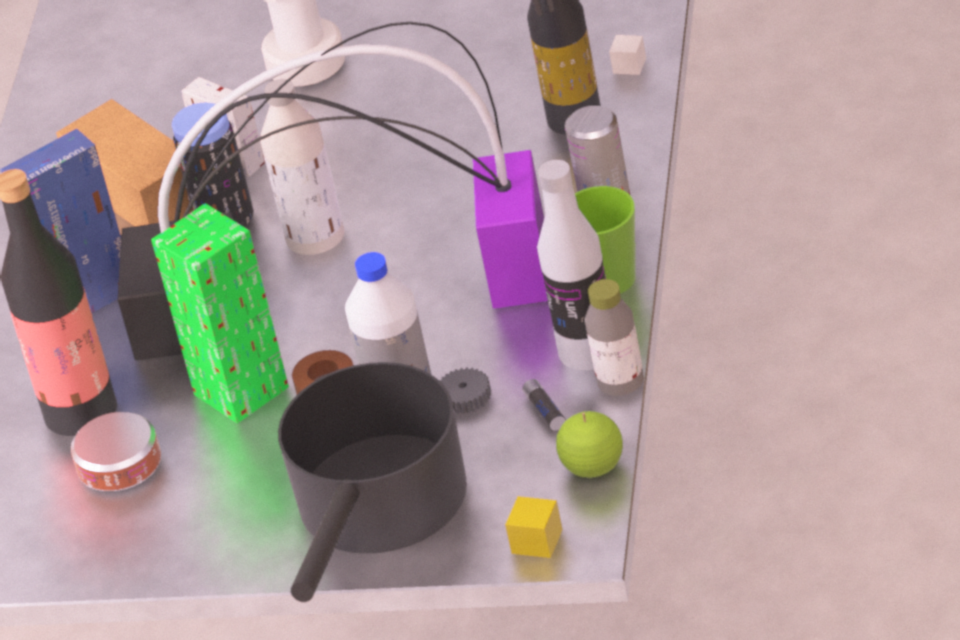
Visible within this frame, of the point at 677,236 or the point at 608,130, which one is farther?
the point at 677,236

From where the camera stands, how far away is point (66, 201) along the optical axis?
4152 millimetres

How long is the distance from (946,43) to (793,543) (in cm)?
95.8

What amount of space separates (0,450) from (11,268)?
218 mm

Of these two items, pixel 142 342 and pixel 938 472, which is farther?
pixel 938 472

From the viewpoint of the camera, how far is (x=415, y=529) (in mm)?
3889

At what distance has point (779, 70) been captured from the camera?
215.60 inches

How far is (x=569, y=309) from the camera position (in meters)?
4.001

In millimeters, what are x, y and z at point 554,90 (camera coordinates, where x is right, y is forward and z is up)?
(78, 4306, 241)

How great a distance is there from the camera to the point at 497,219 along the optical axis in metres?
4.077

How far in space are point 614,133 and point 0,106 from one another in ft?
5.798

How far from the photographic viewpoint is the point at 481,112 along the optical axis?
4069 millimetres

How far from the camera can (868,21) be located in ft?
18.132

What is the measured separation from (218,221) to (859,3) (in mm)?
1780

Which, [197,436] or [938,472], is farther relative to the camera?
[938,472]

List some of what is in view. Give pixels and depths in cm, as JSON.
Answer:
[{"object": "bottle", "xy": [384, 317], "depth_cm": 396.4}, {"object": "pot", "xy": [370, 462], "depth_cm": 399.2}]

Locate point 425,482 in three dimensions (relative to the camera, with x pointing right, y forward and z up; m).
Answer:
(-0.051, 3.863, -0.153)

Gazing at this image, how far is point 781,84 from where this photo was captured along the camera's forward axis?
545.2 centimetres
